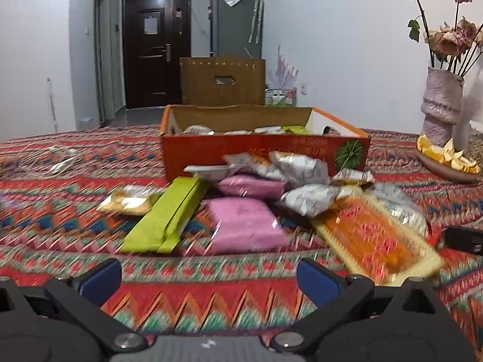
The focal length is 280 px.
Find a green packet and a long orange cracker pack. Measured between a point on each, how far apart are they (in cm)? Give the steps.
Green packet: at (164, 218), depth ≈ 27.1 cm
Long orange cracker pack: at (378, 237), depth ≈ 23.9 cm
Difference in the image plane ≈ 21.6 cm
Depth difference = 27.1 - 23.9 = 3.2 cm
Straight-line distance = √(difference in the image plane² + depth difference²) = √(21.6² + 3.2²) = 21.8 cm
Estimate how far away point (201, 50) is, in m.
4.280
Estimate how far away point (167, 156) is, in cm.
36.5
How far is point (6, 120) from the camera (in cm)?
234.3
